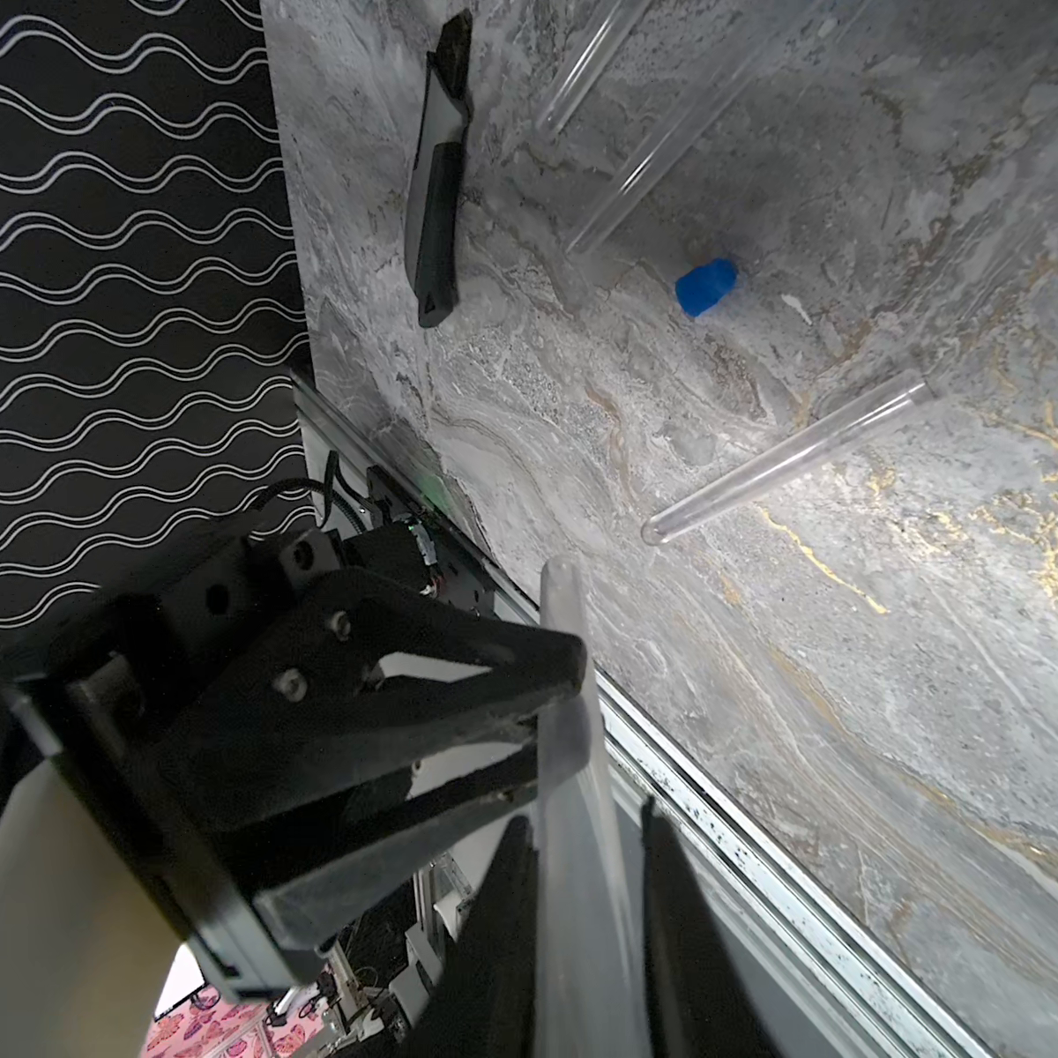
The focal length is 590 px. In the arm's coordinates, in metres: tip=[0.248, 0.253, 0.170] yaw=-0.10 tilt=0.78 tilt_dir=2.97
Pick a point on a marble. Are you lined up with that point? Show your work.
Marble: pixel (959, 163)
Spot straight below the gripper: (948, 530)
Error right in the picture ≈ -0.018 m
Error up in the picture ≈ 0.104 m
Picture right, in the arm's axes = (cos(yaw), sin(yaw)) = (cos(-0.10), sin(-0.10)) = (0.995, -0.100)
Picture up, in the arm's axes = (-sin(yaw), cos(yaw)) = (0.100, 0.995)
Move = error right × picture right + error up × picture up = -0.018 × (0.995, -0.100) + 0.104 × (0.100, 0.995) = (-0.008, 0.105) m
New position = tip + move = (0.248, 0.253) + (-0.008, 0.105) = (0.240, 0.358) m
Distance to move = √((-0.008)² + 0.105²) = 0.105 m
Lined up (within 0.02 m)? 0.105 ≥ 0.02, so no
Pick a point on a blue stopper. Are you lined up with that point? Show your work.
Blue stopper: pixel (701, 288)
Spot straight below the gripper: (948, 530)
Error right in the picture ≈ -0.100 m
Error up in the picture ≈ 0.068 m
Picture right, in the arm's axes = (cos(yaw), sin(yaw)) = (cos(-0.10), sin(-0.10)) = (0.995, -0.100)
Picture up, in the arm's axes = (-sin(yaw), cos(yaw)) = (0.100, 0.995)
Move = error right × picture right + error up × picture up = -0.100 × (0.995, -0.100) + 0.068 × (0.100, 0.995) = (-0.093, 0.078) m
New position = tip + move = (0.248, 0.253) + (-0.093, 0.078) = (0.155, 0.331) m
Distance to move = √((-0.093)² + 0.078²) = 0.121 m
Lined up (within 0.02 m)? 0.121 ≥ 0.02, so no
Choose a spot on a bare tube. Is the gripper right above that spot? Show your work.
Bare tube: pixel (866, 416)
Spot straight below the gripper: (948, 530)
Error right in the picture ≈ -0.033 m
Error up in the picture ≈ 0.031 m
Picture right, in the arm's axes = (cos(yaw), sin(yaw)) = (cos(-0.10), sin(-0.10)) = (0.995, -0.100)
Picture up, in the arm's axes = (-sin(yaw), cos(yaw)) = (0.100, 0.995)
Move = error right × picture right + error up × picture up = -0.033 × (0.995, -0.100) + 0.031 × (0.100, 0.995) = (-0.030, 0.034) m
New position = tip + move = (0.248, 0.253) + (-0.030, 0.034) = (0.218, 0.287) m
Distance to move = √((-0.030)² + 0.034²) = 0.045 m
Lined up (within 0.02 m)? 0.045 ≥ 0.02, so no
